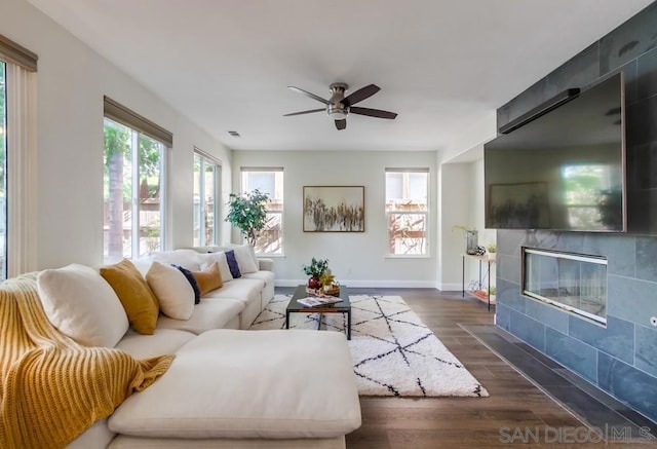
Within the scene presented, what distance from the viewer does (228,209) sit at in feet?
18.1

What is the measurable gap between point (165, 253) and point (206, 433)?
2356 millimetres

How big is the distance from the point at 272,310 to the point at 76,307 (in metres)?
2.60

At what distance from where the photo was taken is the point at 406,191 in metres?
5.74

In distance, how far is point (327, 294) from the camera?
3314mm

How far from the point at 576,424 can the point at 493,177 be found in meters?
2.18

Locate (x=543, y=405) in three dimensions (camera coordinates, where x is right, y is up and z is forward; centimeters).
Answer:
(140, -117, 205)

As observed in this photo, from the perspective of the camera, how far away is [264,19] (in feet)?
6.48

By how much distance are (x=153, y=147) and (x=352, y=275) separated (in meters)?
3.67

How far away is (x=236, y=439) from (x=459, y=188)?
5.11 meters

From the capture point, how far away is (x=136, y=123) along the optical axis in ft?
9.61

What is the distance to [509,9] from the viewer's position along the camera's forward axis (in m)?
1.87

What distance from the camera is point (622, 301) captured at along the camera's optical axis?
6.77 feet

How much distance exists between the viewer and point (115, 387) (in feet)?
4.18

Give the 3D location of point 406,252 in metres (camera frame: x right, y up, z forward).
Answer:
(1.41, -0.50, 5.74)

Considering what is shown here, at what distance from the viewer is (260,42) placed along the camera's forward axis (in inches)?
87.9

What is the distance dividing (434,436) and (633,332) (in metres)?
1.44

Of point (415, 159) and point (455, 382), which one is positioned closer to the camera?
point (455, 382)

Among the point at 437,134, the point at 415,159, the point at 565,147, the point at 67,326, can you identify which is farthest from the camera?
the point at 415,159

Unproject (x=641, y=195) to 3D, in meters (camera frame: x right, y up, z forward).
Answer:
(1.89, 0.17, 1.90)

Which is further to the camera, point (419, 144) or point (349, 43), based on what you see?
point (419, 144)

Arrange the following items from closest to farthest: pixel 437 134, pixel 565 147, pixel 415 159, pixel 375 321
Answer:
1. pixel 565 147
2. pixel 375 321
3. pixel 437 134
4. pixel 415 159

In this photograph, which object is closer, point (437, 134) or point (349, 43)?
point (349, 43)
